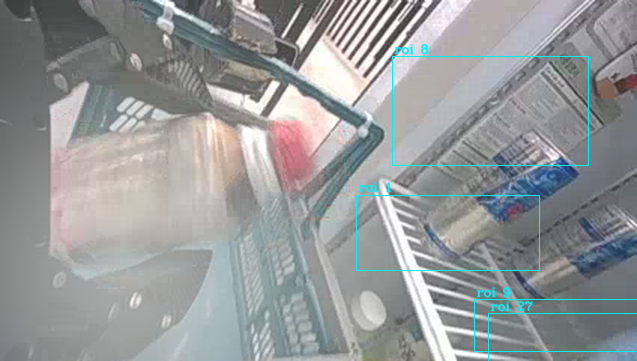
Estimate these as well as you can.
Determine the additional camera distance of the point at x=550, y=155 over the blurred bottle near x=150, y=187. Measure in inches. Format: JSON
{"answer_in": 4.6}
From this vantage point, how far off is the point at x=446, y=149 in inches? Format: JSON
{"answer_in": 13.9}
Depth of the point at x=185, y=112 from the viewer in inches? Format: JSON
{"answer_in": 6.4}
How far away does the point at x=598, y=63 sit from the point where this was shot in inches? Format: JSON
{"answer_in": 11.9}
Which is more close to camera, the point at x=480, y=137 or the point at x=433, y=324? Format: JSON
{"answer": "point at x=433, y=324"}
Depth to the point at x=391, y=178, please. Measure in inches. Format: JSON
{"answer_in": 14.5}
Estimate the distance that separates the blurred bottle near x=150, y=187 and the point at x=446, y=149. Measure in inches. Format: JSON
{"answer_in": 11.9}
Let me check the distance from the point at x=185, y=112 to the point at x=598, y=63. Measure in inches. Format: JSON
{"answer_in": 14.3}
